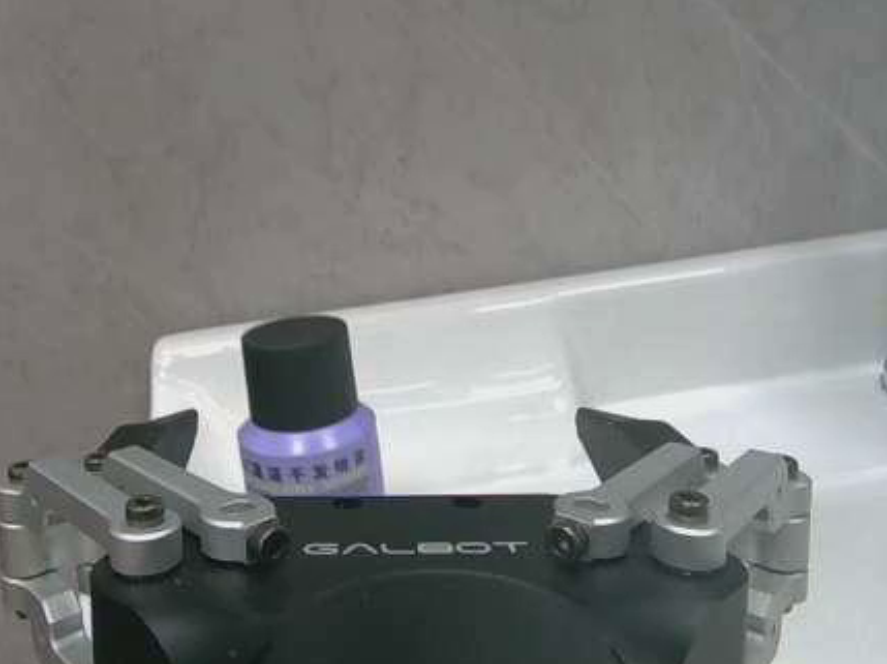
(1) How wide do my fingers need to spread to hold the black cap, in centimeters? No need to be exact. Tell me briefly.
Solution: The breadth of the black cap is about 3 cm.
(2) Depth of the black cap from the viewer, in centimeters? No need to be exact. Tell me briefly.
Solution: The black cap sits 24 cm from the camera.
